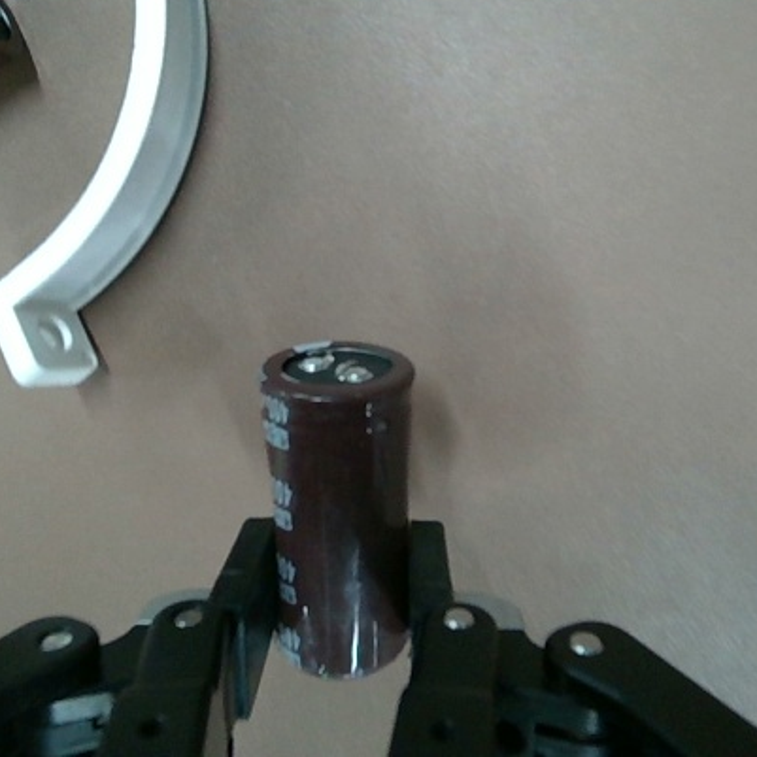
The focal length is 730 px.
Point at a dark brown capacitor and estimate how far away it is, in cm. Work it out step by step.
Location: (336, 503)
Edge pixels: (337, 342), (337, 676)
Apparent size = 676 − 342 = 334 px
Real size ≈ 6.6 cm
Depth = focal length × real size / apparent size = 730 × 6.6 / 334 = 14.4 cm
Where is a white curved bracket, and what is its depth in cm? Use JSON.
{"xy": [138, 134], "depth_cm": 16.9}
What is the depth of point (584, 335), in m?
0.179
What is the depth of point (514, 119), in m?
0.178
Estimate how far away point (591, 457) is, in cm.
18.1
